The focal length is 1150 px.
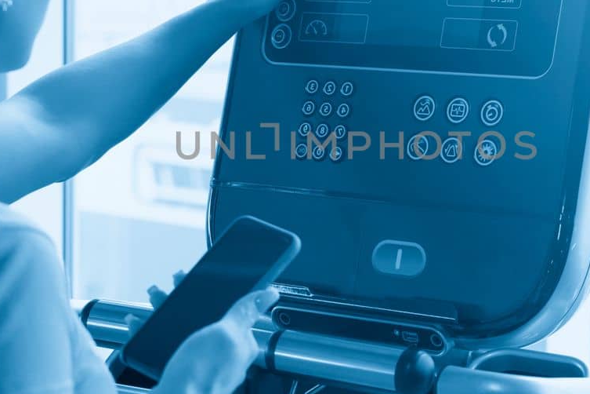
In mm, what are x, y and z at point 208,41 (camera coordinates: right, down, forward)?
(-104, -188, 1397)

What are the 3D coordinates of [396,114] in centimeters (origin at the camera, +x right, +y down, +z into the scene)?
(11, -9, 123)

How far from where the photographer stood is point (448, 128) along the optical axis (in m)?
1.20

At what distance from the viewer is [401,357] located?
3.35 feet

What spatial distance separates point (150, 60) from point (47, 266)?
0.67 m

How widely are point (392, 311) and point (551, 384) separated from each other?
23 centimetres

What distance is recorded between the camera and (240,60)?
1364 millimetres

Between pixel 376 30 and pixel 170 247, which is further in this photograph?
pixel 170 247

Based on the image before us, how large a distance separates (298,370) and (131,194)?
1927mm

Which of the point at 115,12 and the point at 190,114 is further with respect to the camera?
the point at 190,114

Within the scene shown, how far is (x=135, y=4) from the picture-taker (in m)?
2.68

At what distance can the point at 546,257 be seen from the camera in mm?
1117

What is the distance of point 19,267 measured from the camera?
2.56 ft

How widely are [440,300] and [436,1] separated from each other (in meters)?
0.32

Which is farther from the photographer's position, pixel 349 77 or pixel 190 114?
pixel 190 114

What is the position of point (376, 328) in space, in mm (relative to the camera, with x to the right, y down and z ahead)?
(85, 135, 1196)

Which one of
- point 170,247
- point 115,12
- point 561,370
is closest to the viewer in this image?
point 561,370

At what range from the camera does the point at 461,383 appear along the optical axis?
3.27ft

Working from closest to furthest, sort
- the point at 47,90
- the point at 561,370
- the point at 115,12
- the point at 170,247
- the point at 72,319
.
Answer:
the point at 72,319, the point at 561,370, the point at 47,90, the point at 115,12, the point at 170,247

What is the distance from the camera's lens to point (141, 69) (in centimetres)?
143

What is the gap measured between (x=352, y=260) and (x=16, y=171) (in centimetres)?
42

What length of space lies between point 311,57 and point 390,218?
216 millimetres

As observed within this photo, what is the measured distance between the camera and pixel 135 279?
325 centimetres
